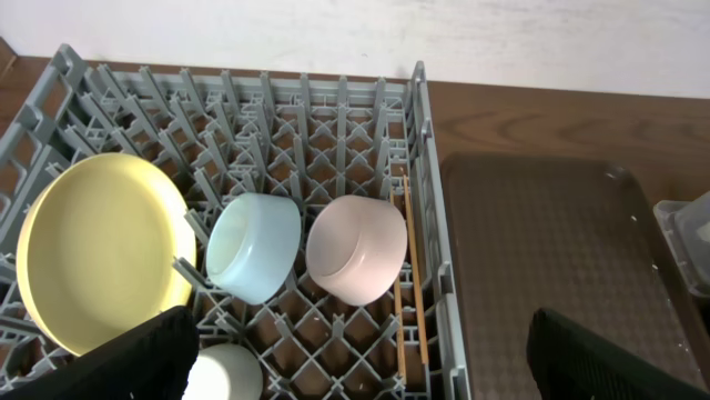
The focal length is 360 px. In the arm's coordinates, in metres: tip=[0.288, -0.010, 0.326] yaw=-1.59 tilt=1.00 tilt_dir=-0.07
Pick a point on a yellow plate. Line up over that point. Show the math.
Yellow plate: pixel (107, 232)
Spot straight below the gripper: (331, 394)
Error right in the image ≈ -0.214 m
Error up in the image ≈ 0.124 m
Image right, in the arm's axes = (cos(yaw), sin(yaw)) = (cos(-1.59), sin(-1.59)) = (-0.019, -1.000)
Image up, in the arm's axes = (-sin(yaw), cos(yaw)) = (1.000, -0.019)
Move = error right × image right + error up × image up = -0.214 × (-0.019, -1.000) + 0.124 × (1.000, -0.019) = (0.128, 0.212) m
New position = tip + move = (0.288, -0.010) + (0.128, 0.212) = (0.416, 0.202) m
Distance to move = √(0.128² + 0.212²) = 0.248 m
Lined up to begin with (within 0.02 m)? 0.248 ≥ 0.02, so no
